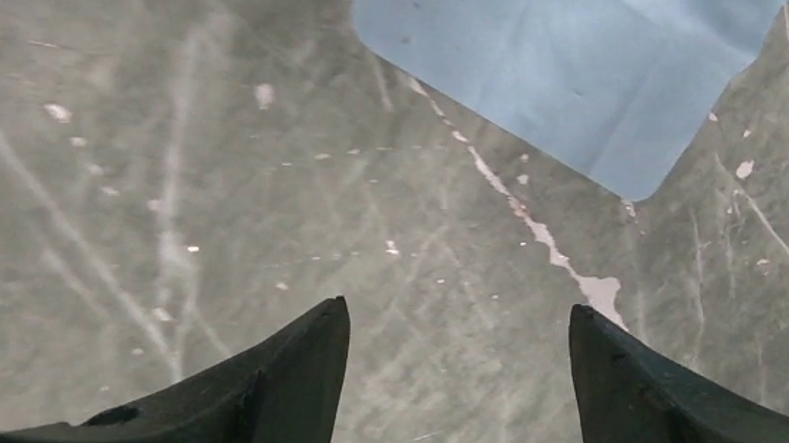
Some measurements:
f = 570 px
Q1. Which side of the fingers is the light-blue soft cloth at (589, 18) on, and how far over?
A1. 0.044 m right

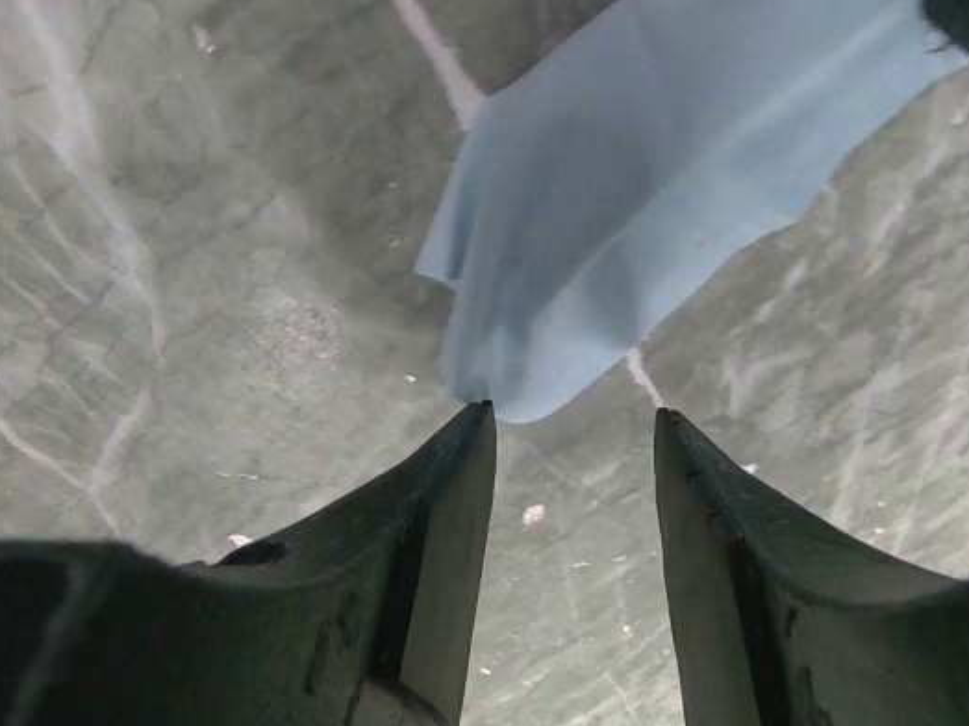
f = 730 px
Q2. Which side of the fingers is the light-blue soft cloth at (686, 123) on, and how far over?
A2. 0.017 m right

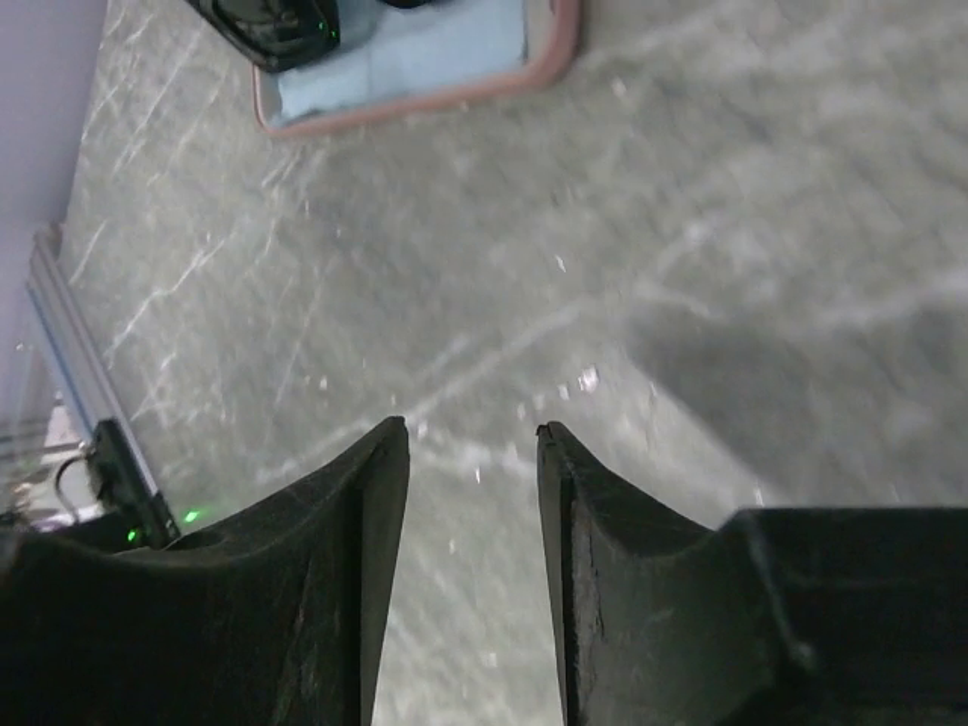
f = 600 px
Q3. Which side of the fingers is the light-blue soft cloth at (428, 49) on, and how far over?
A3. 0.022 m left

